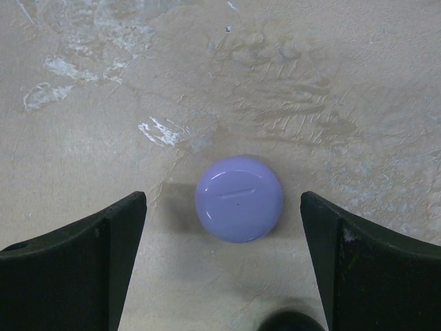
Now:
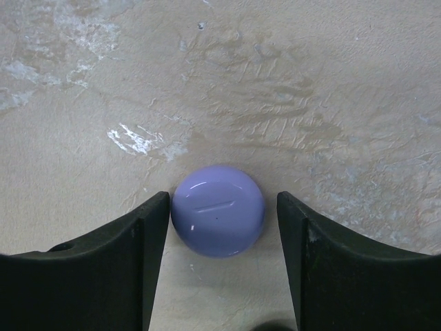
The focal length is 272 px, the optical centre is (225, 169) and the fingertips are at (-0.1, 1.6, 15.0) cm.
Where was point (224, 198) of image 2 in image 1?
[245, 186]
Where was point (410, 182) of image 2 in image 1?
[420, 176]
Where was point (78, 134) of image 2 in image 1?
[111, 126]
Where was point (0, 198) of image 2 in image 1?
[36, 184]
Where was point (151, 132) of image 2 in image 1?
[179, 125]
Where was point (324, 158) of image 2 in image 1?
[339, 152]
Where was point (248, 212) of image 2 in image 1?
[267, 199]
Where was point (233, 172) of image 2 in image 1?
[254, 162]
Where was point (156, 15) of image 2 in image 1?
[187, 19]
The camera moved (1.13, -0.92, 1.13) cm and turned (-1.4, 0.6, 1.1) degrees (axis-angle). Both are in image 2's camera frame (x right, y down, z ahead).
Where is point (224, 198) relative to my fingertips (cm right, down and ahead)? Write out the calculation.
Same point in image 1: (245, 186)
Lens distortion: small
Corrected for the turn = (245, 186) rotated by (1.4, -0.6, -1.1) degrees = (242, 179)
Disparity in y = 179 - 198 = -19 px
Pixels from centre = 179 - 169 = 10 px
Depth = (focal length · move down - pixels from centre · move ahead) / disparity = (272 · (-0.92) - 10 · 1.13) / (-19) = (-250.24 - 11.3) / (-19) = -261.54 / (-19) = 13.8 cm
Right of the camera = (x - centre x) · depth / focal length = (224 - 225) · 13.8 / 272 = -0.1 cm
Down from the camera = (y - centre y) · depth / focal length = (198 - 169) · 13.8 / 272 = 1.5 cm
Offset = (right, down, depth) - fingertips = (-0.1, 1.5, 13.8) - (-0.1, 1.6, 15.0) = (0.0, -0.1, -1.2) cm
If I closed now, would that point be between the fingertips? maybe
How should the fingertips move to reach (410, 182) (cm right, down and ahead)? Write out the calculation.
Same point in image 1: (420, 176)
Lens distortion: small
Corrected for the turn = (420, 176) rotated by (1.4, -0.6, -1.1) degrees = (416, 166)
Disparity in y = 166 - 182 = -16 px
Pixels from centre = 166 - 169 = -3 px
Depth = (focal length · move down - pixels from centre · move ahead) / disparity = (272 · (-0.92) - (-3) · 1.13) / (-16) = (-250.24 - (-3.39)) / (-16) = -246.85 / (-16) = 15.4 cm
Right of the camera ≈ 10.7 cm
Down from the camera ≈ 0.8 cm
Offset = (right, down, depth) - fingertips = (10.7, 0.8, 15.4) - (-0.1, 1.6, 15.0) = (10.8, -0.8, 0.4) cm
If I closed now, would that point be between the fingertips? no
